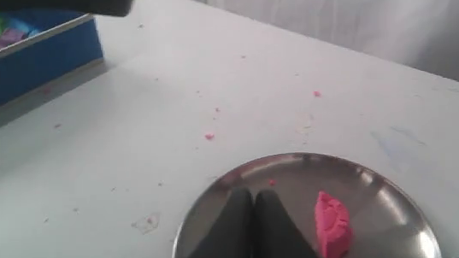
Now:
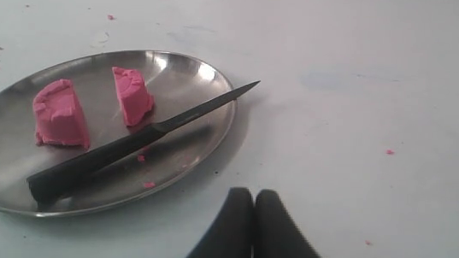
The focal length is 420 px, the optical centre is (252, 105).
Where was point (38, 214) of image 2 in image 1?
out of view
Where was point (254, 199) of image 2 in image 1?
on the gripper
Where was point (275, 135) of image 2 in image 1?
out of view
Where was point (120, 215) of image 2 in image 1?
out of view
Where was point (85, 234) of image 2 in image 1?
out of view
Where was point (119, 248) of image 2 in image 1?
out of view
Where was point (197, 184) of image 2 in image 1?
out of view
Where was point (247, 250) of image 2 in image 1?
on the gripper
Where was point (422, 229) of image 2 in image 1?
out of view
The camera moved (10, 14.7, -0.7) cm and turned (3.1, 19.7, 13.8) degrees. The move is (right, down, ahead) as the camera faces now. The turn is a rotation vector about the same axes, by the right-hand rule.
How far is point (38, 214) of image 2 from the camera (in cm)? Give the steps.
Match in image 1: out of view, so can't triangulate
Estimated depth ≈ 31.1 cm
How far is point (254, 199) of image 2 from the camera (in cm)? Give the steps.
Match in image 1: it moves with the camera, so can't triangulate
Estimated depth ≈ 9.7 cm
